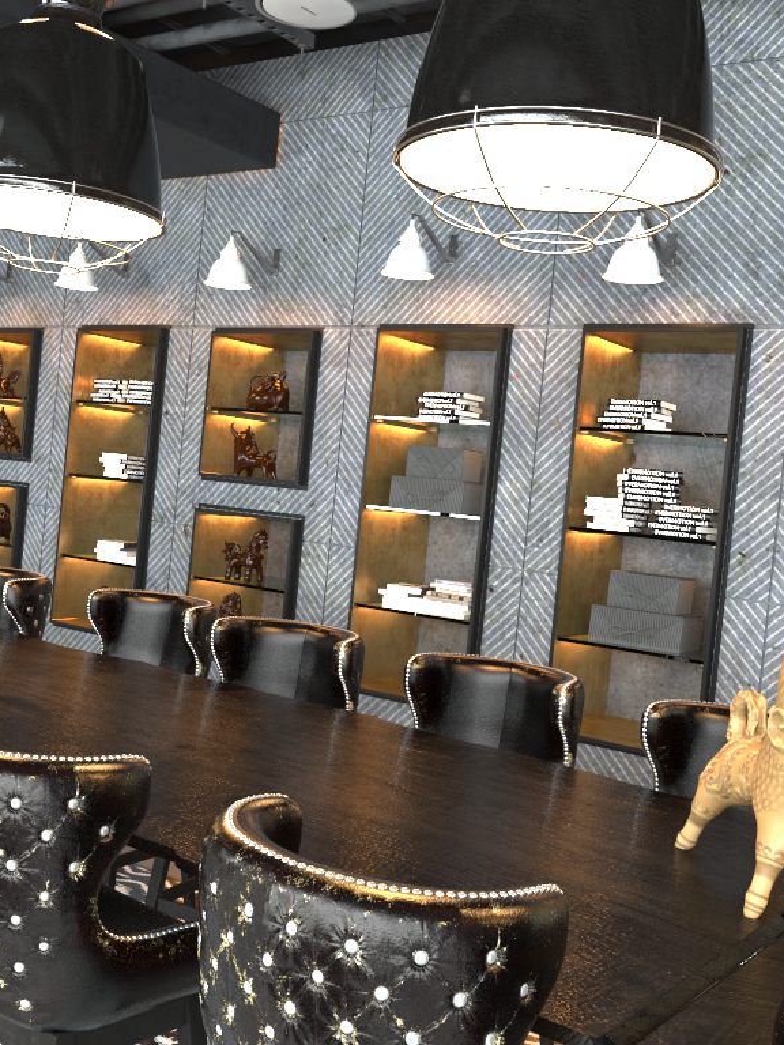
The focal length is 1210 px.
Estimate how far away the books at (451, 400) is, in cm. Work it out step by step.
Opposite edges: (417, 399), (484, 402)
Real size ≈ 33.1 cm
Size in the image = √((484 - 417)² + (402 - 399)²) = 67 px
Distance = focal length × real size / size in the image = 1210 × 33.1 / 67 = 597.8 cm
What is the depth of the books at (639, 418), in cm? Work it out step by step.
Opposite edges: (597, 418), (672, 418)
Real size ≈ 33.6 cm
Size in the image = 672 - 597 = 75 px
Distance = focal length × real size / size in the image = 1210 × 33.6 / 75 = 542.1 cm
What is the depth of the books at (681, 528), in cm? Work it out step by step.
Opposite edges: (648, 527), (717, 531)
Real size ≈ 29.6 cm
Size in the image = √((717 - 648)² + (531 - 527)²) = 69 px
Distance = focal length × real size / size in the image = 1210 × 29.6 / 69 = 519.1 cm
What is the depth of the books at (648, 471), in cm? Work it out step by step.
Opposite edges: (623, 470), (682, 472)
Real size ≈ 26.0 cm
Size in the image = √((682 - 623)² + (472 - 470)²) = 59 px
Distance = focal length × real size / size in the image = 1210 × 26.0 / 59 = 533.2 cm
